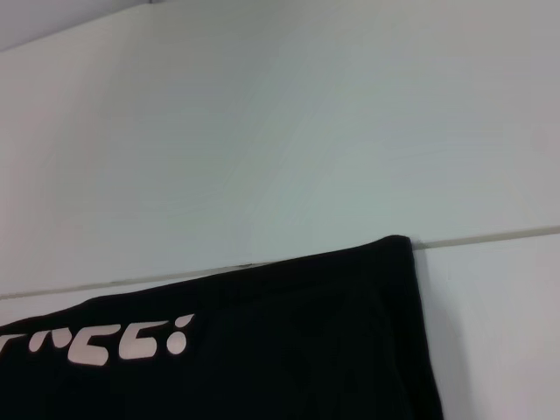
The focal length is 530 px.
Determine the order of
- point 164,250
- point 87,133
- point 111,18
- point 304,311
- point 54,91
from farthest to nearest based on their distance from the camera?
point 111,18
point 54,91
point 87,133
point 164,250
point 304,311

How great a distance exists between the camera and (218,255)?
406 mm

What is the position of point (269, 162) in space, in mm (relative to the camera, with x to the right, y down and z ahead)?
(-14, -43, 465)

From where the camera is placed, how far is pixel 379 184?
39.5 cm

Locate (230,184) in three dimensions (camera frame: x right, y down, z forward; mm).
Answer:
(-48, -24, 464)

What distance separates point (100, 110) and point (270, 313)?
43.9cm

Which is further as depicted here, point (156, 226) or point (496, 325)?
point (156, 226)

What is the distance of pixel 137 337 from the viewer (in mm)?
370

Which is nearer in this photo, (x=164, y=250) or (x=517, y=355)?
(x=517, y=355)

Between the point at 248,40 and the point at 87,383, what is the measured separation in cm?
44.9

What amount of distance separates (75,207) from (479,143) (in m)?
0.380

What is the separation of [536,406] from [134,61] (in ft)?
2.155

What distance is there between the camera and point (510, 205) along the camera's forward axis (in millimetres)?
339

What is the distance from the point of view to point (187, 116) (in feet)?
1.889

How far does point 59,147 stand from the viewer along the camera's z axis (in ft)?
2.092

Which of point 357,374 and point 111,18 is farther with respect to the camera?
point 111,18

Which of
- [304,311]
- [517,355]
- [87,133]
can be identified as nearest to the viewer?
[517,355]

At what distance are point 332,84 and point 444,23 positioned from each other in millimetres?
123

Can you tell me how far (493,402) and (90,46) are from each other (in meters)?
0.790

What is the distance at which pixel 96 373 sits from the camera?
0.361 metres

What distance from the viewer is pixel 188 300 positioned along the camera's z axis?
14.94 inches

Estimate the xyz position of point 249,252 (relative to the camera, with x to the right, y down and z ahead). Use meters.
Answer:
(-0.027, 0.031, 0.396)

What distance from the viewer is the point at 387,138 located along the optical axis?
1.405 ft
